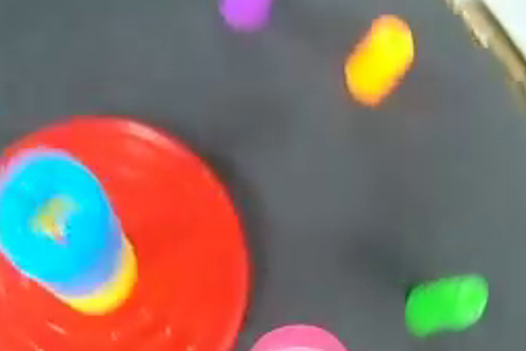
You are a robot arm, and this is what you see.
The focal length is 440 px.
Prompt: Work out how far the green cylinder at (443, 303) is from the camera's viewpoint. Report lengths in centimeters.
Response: 25.5 cm.

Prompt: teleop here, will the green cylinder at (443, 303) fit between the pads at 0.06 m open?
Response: Yes.

